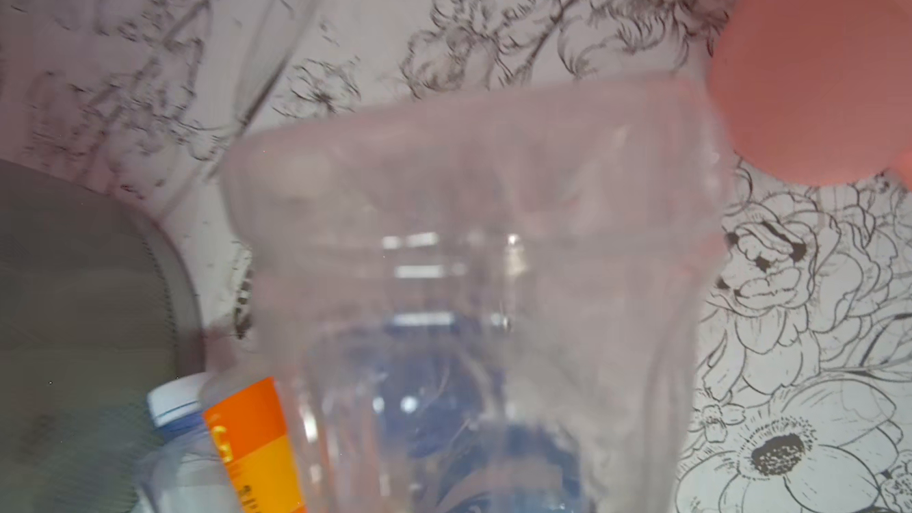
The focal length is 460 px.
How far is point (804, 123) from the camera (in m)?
0.17
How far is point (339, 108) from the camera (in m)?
0.27
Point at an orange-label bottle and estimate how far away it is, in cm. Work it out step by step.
Position in the image: (248, 423)
Edges: (237, 494), (296, 473)
Size in pixels = √((296 - 237)² + (494 - 473)²) = 63 px
True size ≈ 2.7 cm
Depth = focal length · true size / size in pixels = 460 · 2.7 / 63 = 19.7 cm
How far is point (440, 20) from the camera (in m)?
0.26
